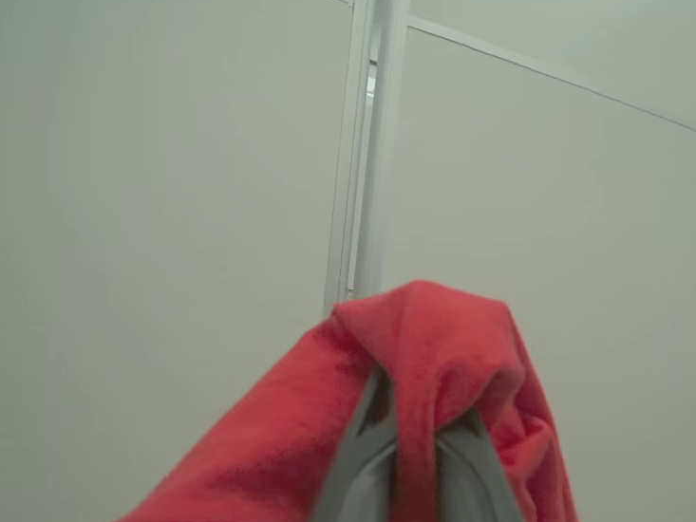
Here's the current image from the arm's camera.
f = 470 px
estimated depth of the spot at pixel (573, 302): 69.9 cm
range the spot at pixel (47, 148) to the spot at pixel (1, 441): 32.4 cm
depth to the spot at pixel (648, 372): 72.2 cm
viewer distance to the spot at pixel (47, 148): 56.1 cm
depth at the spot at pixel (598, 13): 69.5 cm
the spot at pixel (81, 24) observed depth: 57.8 cm
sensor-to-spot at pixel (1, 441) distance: 52.9 cm
